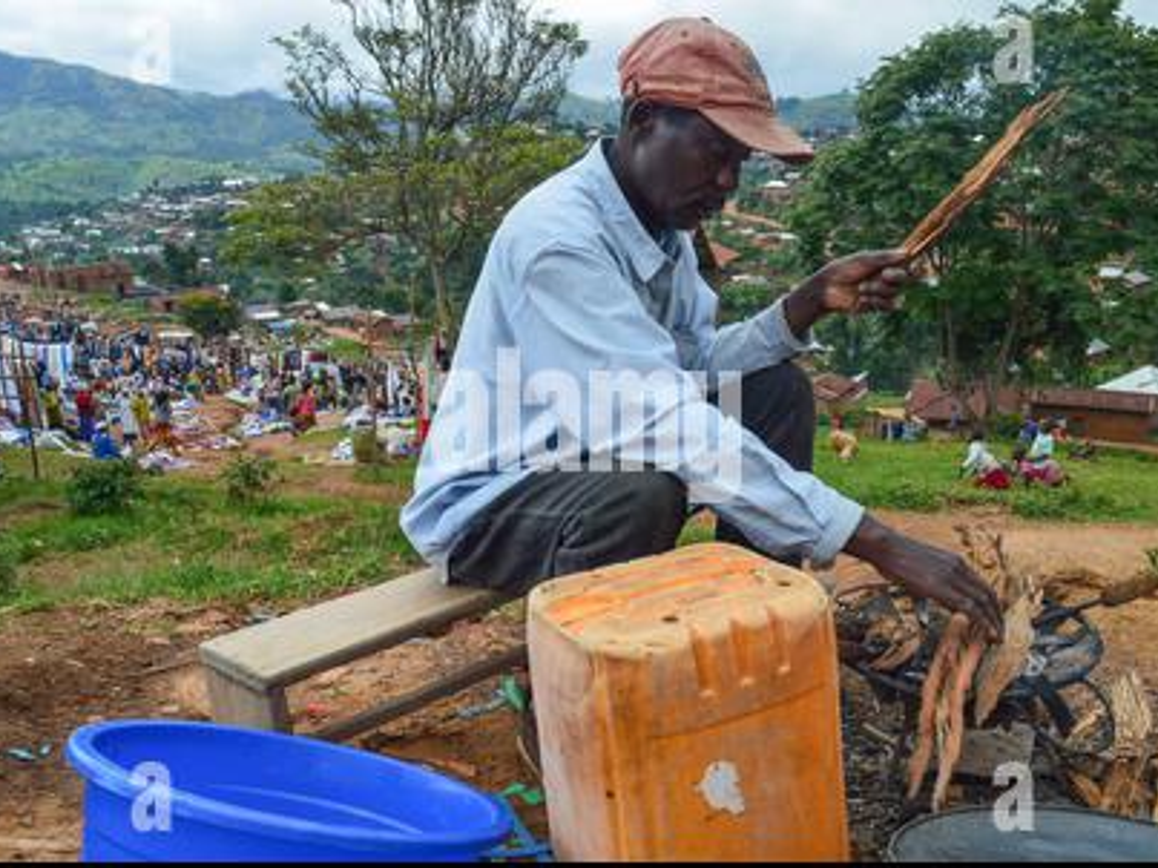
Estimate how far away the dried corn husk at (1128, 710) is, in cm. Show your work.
Opposite edges: (1128, 669), (1138, 750)
Real size ≈ 19.2 cm
Apparent size = √((1138 − 1128)² + (750 − 669)²) = 82 px
Focal length ≈ 1180 px
Depth = focal length × real size ÷ apparent size = 1180 × 19.2 ÷ 82 = 276.3 cm
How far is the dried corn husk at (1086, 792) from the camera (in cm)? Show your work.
Opposite edges: (1067, 771), (1101, 803)
Real size ≈ 10.6 cm
Apparent size = √((1101 − 1067)² + (803 − 771)²) = 47 px
Depth = focal length × real size ÷ apparent size = 1180 × 10.6 ÷ 47 = 266.1 cm
